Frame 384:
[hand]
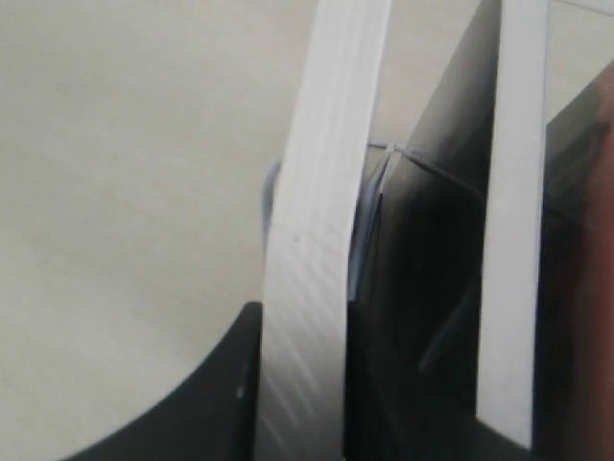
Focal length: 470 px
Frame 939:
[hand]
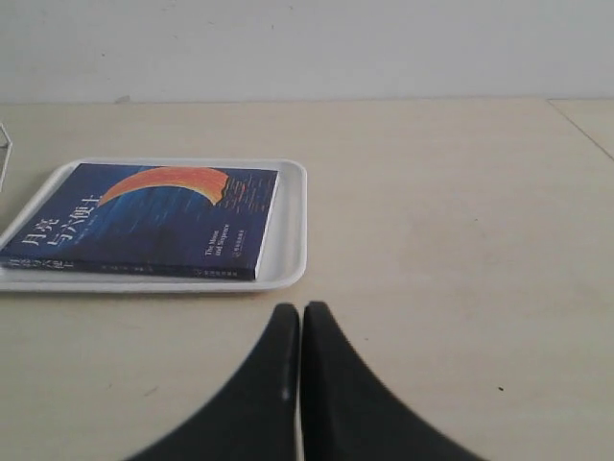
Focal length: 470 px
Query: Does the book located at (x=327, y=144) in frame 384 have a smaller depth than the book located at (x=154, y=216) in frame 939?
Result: Yes.
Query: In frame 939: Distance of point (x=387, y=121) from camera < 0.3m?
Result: No.
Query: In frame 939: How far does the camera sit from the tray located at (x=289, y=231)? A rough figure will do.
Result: 0.43m.
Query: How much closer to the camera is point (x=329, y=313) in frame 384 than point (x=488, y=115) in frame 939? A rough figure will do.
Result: 0.55m.
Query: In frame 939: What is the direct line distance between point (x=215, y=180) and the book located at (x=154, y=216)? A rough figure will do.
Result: 0.07m.
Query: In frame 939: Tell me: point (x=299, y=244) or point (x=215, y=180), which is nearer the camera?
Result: Point (x=299, y=244).
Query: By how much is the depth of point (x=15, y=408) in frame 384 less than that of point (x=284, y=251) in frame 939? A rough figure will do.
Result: 0.10m.
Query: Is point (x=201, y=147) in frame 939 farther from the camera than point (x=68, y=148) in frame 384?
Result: Yes.
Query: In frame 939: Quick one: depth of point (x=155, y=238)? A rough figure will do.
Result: 0.40m.
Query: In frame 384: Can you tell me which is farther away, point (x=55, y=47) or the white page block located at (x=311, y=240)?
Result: Point (x=55, y=47).
